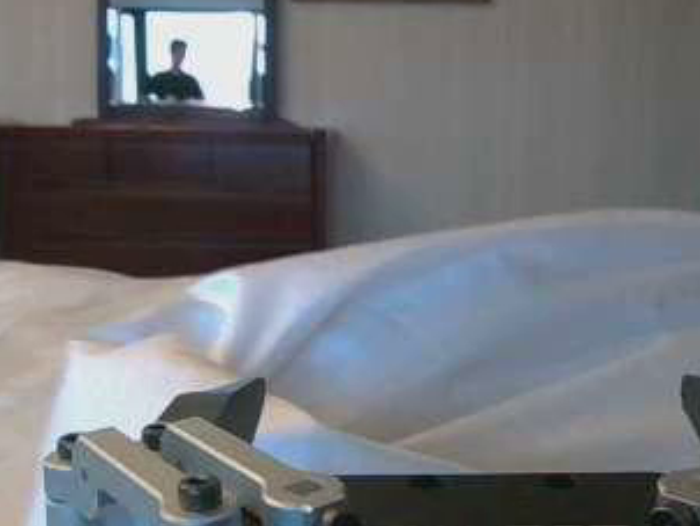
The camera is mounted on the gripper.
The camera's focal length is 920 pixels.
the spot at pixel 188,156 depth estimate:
3.23 metres
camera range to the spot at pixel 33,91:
3.70 metres
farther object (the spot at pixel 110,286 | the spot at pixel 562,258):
the spot at pixel 110,286
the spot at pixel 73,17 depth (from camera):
3.65 metres
